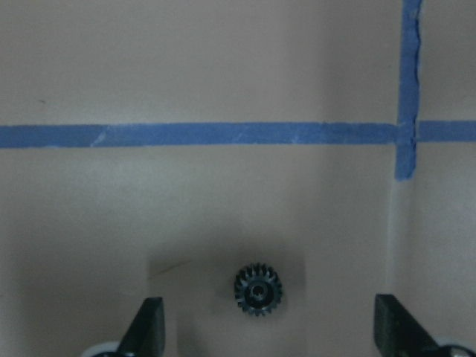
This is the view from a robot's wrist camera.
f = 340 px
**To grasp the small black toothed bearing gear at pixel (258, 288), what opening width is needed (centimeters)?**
2 cm

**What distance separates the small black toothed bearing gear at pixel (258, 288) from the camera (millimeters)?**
161 mm

